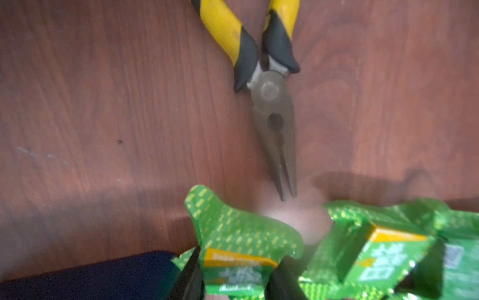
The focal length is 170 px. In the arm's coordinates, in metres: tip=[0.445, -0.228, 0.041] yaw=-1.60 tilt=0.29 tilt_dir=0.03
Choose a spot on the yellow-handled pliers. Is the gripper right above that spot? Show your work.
Yellow-handled pliers: pixel (274, 124)
Going straight down, the gripper lands at: (236, 247)
Gap right in the picture ~ 0.021 m
Gap up in the picture ~ 0.064 m
Picture right, in the arm's axes = (cos(yaw), sin(yaw)) = (cos(-1.60), sin(-1.60)) = (-0.029, -1.000)
Picture up, in the arm's axes = (-sin(yaw), cos(yaw)) = (1.000, -0.029)
Move = gap right * picture right + gap up * picture up = 0.021 * (-0.029, -1.000) + 0.064 * (1.000, -0.029) = (0.063, -0.023) m
Target = tip + move = (0.445, -0.228) + (0.063, -0.023) = (0.508, -0.251) m
Distance to move = sqrt(0.063**2 + (-0.023)**2) = 0.067 m
Lined up (within 0.02 m)? 0.067 >= 0.02, so no
